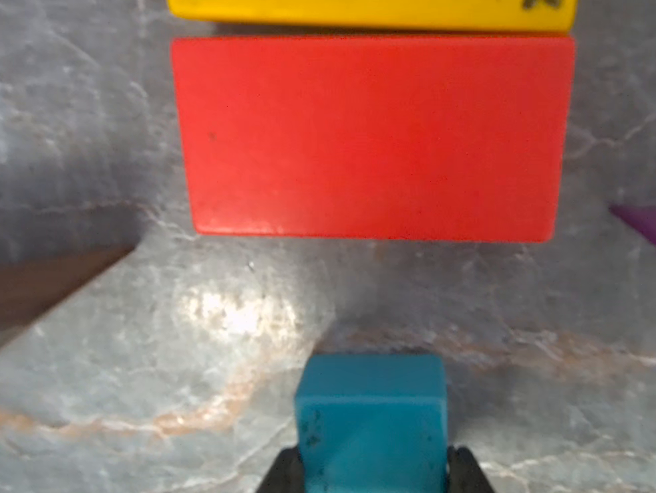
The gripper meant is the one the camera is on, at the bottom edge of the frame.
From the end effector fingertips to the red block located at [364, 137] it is 7 centimetres.
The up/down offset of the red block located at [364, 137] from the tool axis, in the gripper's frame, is 7 centimetres up.
